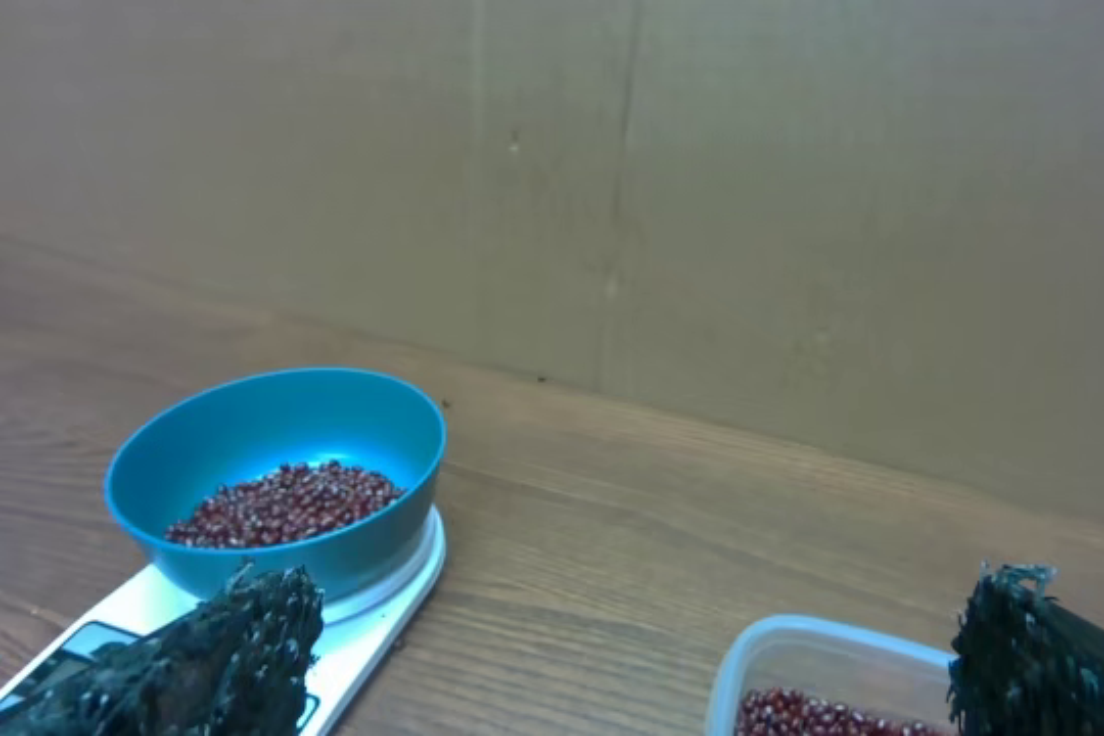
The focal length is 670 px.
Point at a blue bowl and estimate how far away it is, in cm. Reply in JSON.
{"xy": [305, 416], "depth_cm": 44.1}
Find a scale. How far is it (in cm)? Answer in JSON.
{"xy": [369, 616], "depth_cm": 37.0}
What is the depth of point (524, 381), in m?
0.665
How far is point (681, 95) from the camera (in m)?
0.520
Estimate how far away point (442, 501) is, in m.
0.495
